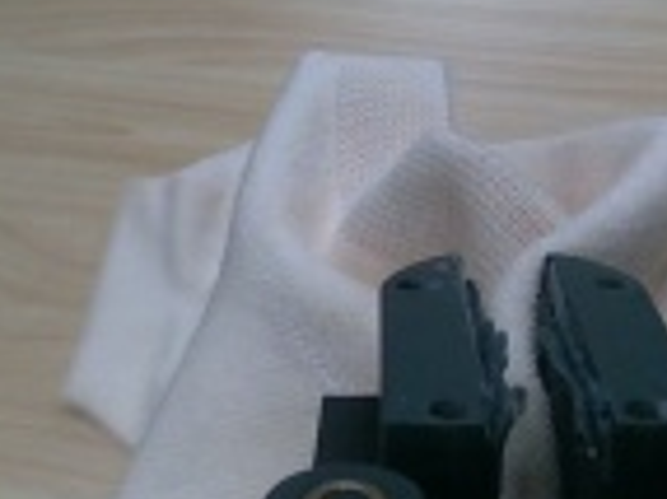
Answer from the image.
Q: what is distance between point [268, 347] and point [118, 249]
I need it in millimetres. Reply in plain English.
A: The real-world distance between point [268, 347] and point [118, 249] is approximately 199 mm.
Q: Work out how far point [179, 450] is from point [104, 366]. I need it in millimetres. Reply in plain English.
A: Straight-line distance, point [179, 450] to point [104, 366]: 167 mm.
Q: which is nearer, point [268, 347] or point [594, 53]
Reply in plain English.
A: Of point [268, 347] and point [594, 53], nearest the camera position is point [268, 347].
